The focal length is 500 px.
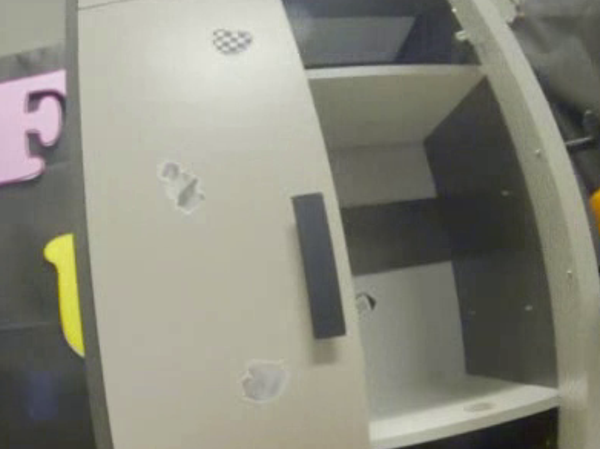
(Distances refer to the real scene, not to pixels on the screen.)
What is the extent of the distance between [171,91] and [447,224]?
486 millimetres

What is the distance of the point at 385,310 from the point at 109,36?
23.14 inches

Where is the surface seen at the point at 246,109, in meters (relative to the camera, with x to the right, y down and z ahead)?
(-0.051, -0.136, 0.498)

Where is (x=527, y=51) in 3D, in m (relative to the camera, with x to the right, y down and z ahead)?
(0.397, -0.328, 0.719)

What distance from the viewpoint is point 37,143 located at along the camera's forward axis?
99.9 cm

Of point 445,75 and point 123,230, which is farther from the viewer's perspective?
point 445,75

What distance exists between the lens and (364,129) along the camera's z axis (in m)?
0.726

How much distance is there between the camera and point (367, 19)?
0.684 m

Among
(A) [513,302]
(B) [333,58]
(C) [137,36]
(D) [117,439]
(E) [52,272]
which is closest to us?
(D) [117,439]

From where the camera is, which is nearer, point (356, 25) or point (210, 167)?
point (210, 167)

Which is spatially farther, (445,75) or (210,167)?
(445,75)

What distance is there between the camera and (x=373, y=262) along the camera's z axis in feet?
2.499

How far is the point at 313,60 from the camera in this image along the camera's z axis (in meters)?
0.803

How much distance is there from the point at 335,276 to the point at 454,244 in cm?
38.6

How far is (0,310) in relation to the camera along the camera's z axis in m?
0.865

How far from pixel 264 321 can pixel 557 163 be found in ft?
1.142

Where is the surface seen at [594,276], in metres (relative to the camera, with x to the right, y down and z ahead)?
(0.302, 0.048, 0.430)

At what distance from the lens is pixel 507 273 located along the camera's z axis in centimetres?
60.1

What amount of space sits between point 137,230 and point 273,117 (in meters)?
0.192

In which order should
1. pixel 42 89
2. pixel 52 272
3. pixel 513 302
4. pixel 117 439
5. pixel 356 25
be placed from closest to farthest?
pixel 117 439, pixel 513 302, pixel 356 25, pixel 52 272, pixel 42 89

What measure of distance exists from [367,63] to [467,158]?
0.296 metres

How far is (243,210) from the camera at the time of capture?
46.8 centimetres

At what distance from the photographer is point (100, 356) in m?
0.423
